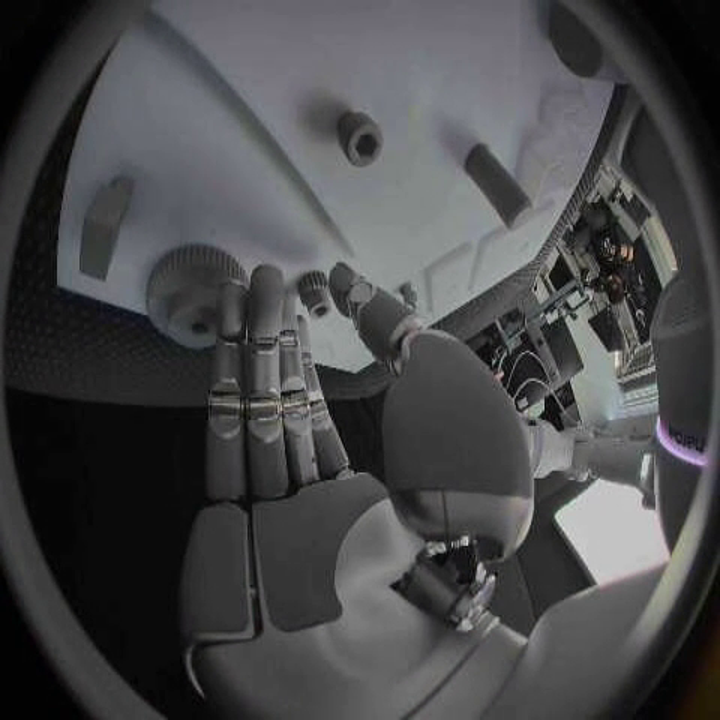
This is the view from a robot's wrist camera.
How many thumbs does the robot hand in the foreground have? One
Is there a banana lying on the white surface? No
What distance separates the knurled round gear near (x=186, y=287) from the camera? 76 mm
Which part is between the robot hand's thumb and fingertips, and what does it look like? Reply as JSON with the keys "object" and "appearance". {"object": "small gear", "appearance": "dark grey with a toothed edge"}
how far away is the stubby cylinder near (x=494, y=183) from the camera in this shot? 68 mm
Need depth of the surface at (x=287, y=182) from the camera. 75 mm
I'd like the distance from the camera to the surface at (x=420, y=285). 203 mm
